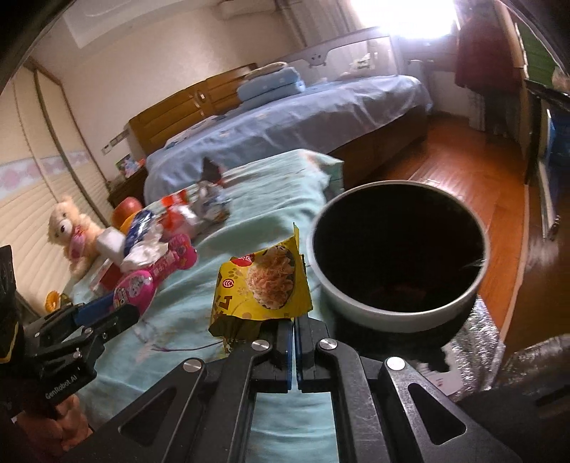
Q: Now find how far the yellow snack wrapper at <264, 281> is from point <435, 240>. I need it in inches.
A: I'd say 10.2in.
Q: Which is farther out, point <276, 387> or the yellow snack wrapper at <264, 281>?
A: The yellow snack wrapper at <264, 281> is further away.
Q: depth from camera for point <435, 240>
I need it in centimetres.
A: Roughly 25.4cm from the viewpoint.
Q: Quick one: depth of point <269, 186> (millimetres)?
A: Point <269, 186> sits about 318mm away.
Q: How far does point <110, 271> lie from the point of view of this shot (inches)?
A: About 11.1in from the camera.
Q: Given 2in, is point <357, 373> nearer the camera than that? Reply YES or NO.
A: NO
